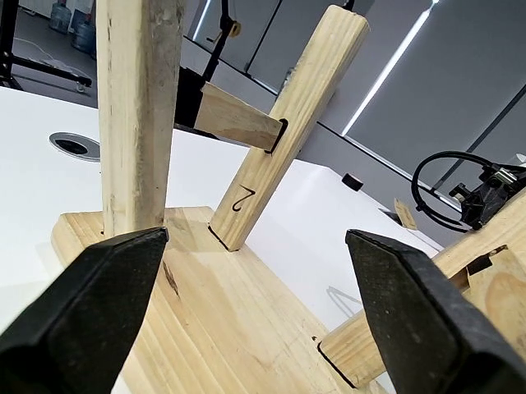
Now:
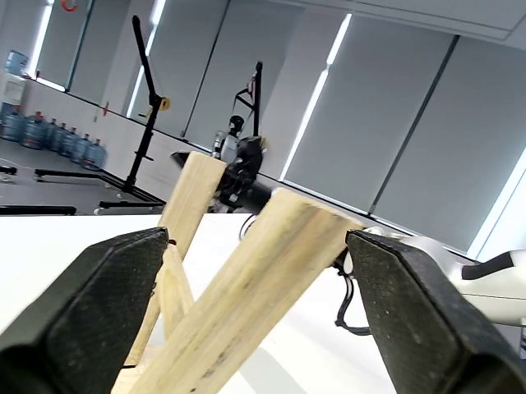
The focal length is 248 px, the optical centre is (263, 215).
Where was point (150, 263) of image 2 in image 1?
on the gripper
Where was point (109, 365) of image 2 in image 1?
on the gripper
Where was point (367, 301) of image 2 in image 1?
on the gripper
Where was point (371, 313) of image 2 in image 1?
on the gripper
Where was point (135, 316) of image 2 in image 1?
on the gripper
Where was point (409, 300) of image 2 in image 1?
on the gripper
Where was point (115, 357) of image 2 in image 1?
on the gripper
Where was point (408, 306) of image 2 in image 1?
on the gripper
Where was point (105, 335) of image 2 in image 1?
on the gripper
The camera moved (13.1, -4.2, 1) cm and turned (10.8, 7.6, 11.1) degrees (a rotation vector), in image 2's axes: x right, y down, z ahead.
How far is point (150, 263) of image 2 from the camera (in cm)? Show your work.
In image 1: it moves with the camera, so can't triangulate
Depth by eye ≈ 8.7 cm
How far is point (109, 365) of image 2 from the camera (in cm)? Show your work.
In image 1: it moves with the camera, so can't triangulate
Depth by eye ≈ 6.4 cm
